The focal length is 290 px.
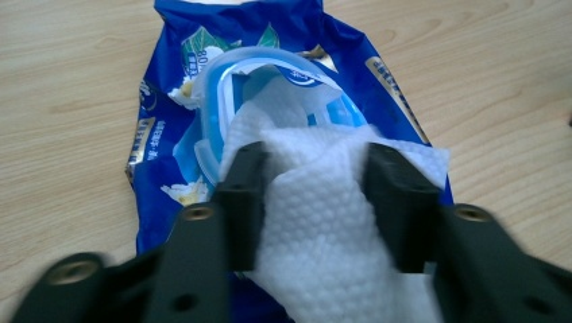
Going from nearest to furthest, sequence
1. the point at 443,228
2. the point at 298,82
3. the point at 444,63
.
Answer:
the point at 443,228, the point at 298,82, the point at 444,63

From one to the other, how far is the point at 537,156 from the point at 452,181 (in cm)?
6.4

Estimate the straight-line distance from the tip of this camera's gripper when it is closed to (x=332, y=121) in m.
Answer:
0.042

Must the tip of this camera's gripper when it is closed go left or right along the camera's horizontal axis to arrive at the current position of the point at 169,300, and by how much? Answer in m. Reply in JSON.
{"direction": "left", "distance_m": 0.029}

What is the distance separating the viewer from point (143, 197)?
0.136m

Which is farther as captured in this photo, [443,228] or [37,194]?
[37,194]

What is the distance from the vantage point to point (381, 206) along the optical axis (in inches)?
3.32

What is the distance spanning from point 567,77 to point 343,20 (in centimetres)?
17.9

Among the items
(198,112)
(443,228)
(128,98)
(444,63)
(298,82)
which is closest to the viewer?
(443,228)

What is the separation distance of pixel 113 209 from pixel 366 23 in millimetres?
234

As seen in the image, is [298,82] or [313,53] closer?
[298,82]

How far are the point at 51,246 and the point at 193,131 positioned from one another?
0.282 feet

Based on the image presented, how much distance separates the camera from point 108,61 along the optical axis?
20.5 centimetres

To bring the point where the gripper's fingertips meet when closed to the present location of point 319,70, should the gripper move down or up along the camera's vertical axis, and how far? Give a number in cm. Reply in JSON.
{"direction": "up", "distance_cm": 5.3}

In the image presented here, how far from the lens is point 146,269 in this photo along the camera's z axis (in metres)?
0.065

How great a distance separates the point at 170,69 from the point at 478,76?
0.717 feet

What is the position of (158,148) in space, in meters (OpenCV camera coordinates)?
(-0.068, -0.007, 0.157)

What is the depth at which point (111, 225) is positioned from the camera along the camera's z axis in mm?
144

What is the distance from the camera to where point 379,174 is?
0.283ft

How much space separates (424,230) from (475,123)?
15.6 cm

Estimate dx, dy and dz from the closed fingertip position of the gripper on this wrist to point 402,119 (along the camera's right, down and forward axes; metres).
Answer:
(0.046, -0.022, 0.029)

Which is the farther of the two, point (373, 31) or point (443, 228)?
point (373, 31)

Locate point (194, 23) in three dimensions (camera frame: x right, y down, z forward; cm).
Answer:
(-5.6, -8.6, 18.0)

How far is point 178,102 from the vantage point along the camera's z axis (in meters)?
0.160

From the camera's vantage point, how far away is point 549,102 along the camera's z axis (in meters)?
0.209

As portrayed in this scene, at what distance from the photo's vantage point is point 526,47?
243 millimetres

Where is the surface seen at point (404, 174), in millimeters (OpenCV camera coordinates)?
(33, 4, 81)
